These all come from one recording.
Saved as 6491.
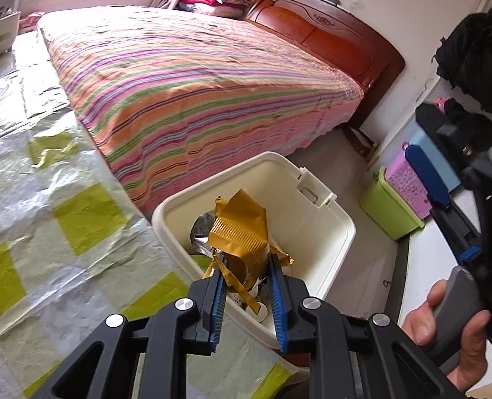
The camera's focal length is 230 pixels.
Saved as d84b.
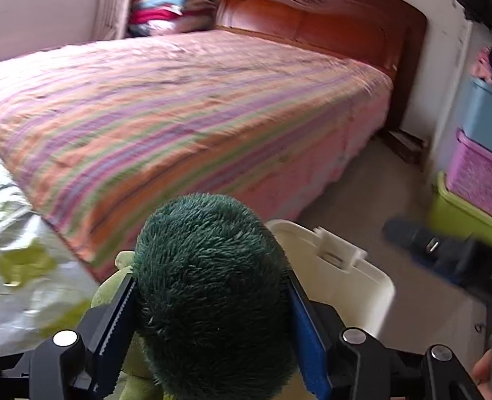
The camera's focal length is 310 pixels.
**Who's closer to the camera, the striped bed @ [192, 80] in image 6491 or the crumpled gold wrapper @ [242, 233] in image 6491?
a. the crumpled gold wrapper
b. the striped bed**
a

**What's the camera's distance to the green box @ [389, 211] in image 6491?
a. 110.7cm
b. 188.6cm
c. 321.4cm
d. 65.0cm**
a

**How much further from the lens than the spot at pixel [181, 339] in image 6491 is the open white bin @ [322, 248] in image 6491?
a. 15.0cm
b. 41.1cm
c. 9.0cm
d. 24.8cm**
d

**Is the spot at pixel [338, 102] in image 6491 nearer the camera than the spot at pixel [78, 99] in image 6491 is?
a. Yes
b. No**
b

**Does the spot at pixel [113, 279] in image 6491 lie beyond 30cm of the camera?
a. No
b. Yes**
a

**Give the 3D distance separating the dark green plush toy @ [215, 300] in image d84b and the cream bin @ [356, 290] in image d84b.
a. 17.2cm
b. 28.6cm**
b

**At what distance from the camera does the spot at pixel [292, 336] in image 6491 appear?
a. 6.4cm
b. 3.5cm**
a

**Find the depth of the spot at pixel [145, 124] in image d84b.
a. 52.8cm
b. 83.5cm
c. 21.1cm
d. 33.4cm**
a

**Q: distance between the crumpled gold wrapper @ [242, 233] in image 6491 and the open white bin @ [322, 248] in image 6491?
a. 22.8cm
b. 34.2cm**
a

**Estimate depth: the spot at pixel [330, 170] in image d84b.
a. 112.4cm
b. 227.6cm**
a

